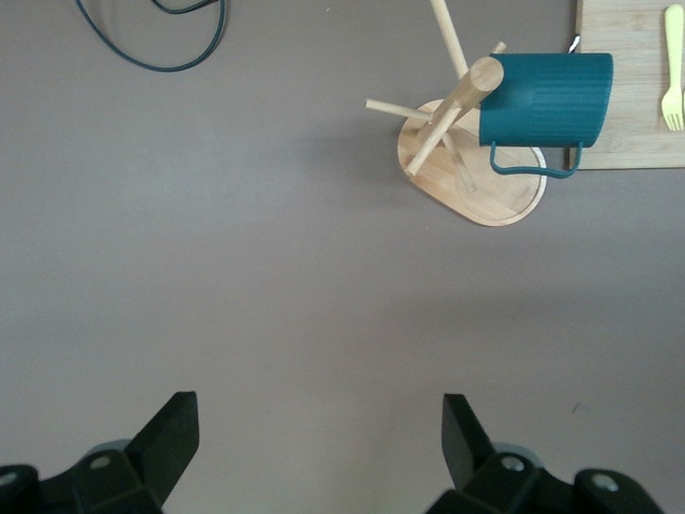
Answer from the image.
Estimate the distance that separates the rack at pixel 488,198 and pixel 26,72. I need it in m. 0.685m.
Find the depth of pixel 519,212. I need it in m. 0.587m.
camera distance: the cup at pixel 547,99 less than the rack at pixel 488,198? Yes.
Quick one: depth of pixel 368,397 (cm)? 63.8cm.
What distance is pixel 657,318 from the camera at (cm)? 61.0cm.
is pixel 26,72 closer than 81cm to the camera Yes.
